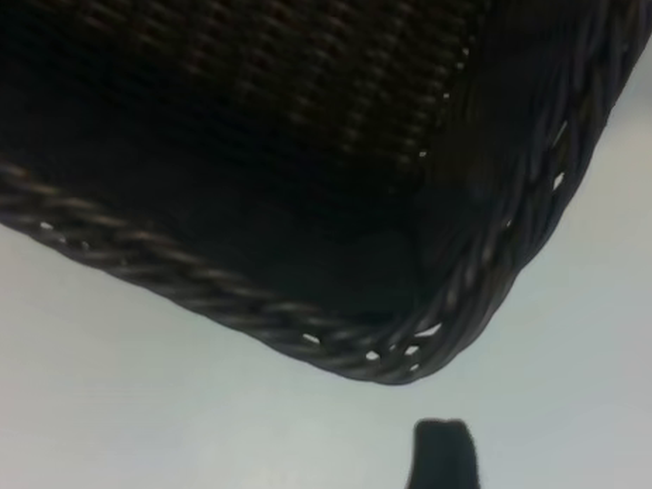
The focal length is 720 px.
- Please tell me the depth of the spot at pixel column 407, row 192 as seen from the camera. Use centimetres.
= 22.4
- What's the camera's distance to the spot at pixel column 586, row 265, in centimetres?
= 22.2
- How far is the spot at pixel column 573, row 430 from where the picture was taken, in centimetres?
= 22.0
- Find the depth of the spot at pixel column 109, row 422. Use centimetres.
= 23.7
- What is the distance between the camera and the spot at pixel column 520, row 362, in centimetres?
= 22.3
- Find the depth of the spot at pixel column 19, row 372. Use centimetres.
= 24.1
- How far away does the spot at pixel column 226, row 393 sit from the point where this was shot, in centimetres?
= 23.3
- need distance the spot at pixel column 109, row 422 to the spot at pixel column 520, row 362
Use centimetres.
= 13.3
